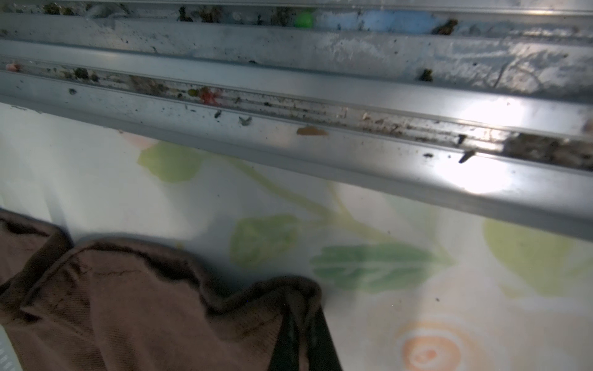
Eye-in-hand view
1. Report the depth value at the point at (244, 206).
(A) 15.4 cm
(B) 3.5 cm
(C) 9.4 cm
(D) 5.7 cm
(C)
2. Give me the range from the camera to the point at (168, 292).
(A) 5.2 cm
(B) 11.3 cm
(B)
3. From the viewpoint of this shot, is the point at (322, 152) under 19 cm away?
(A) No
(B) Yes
(B)
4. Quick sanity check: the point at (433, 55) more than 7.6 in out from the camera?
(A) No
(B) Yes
(A)
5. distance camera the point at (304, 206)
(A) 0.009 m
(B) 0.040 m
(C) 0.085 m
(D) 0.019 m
(C)
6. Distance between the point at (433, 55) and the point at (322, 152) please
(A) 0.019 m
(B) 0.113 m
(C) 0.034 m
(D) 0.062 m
(D)
